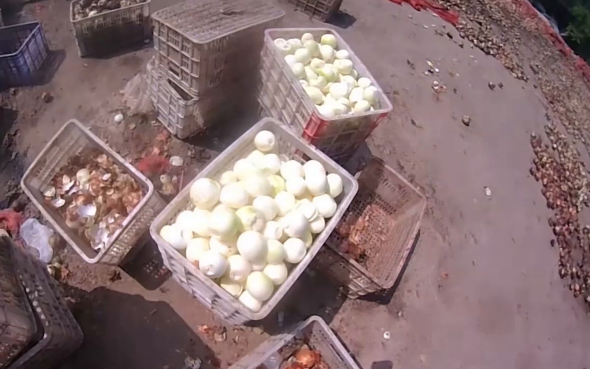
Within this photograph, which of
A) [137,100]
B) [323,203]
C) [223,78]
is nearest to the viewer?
[323,203]

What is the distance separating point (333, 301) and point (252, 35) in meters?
1.186

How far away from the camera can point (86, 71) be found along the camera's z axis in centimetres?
151.2

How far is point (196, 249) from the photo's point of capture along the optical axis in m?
0.712

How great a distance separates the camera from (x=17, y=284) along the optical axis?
49.4 centimetres

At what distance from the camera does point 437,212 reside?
1828mm

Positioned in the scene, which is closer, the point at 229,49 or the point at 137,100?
the point at 229,49

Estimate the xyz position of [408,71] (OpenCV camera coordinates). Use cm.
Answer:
(102.7, -103.2, 260.0)

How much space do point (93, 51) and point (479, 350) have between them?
2.902m

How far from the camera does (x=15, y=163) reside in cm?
113.3

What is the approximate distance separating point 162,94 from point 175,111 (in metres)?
0.113

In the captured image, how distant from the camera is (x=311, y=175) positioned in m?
0.910

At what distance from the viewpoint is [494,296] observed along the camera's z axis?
167.0 centimetres

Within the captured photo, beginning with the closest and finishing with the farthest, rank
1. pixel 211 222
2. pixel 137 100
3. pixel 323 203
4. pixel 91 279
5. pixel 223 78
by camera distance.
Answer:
1. pixel 211 222
2. pixel 323 203
3. pixel 91 279
4. pixel 223 78
5. pixel 137 100

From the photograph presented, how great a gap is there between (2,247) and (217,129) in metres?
1.133

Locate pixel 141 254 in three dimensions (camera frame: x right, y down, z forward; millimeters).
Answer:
(-607, 265, 1129)

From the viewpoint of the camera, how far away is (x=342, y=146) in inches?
50.35

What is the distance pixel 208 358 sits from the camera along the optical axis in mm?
1069

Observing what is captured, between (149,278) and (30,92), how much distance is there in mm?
1403

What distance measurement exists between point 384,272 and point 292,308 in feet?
1.379

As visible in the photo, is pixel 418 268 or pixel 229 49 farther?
pixel 418 268

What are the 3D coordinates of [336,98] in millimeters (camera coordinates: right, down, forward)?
(155, -313, 1121)

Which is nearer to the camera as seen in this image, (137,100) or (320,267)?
(320,267)
